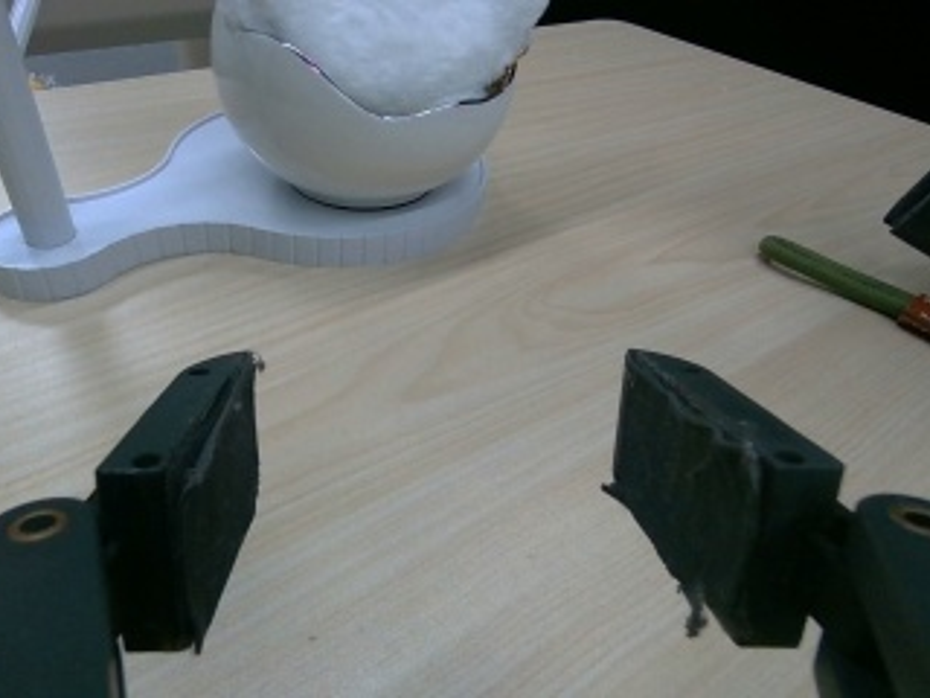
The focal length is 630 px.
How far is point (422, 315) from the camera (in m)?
0.263
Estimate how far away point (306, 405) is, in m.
0.220
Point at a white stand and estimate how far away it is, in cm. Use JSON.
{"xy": [207, 205], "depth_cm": 29.0}
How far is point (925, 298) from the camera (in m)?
0.273
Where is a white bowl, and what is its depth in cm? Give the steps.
Location: (364, 161)
Opposite edges: (220, 87), (471, 161)
Apparent span = √((471 - 220)² + (161 - 87)²) = 262 px
Physical span ≈ 11.0 cm
Distance from the camera = focal length × physical span / apparent span = 630 × 11.0 / 262 = 26.5 cm
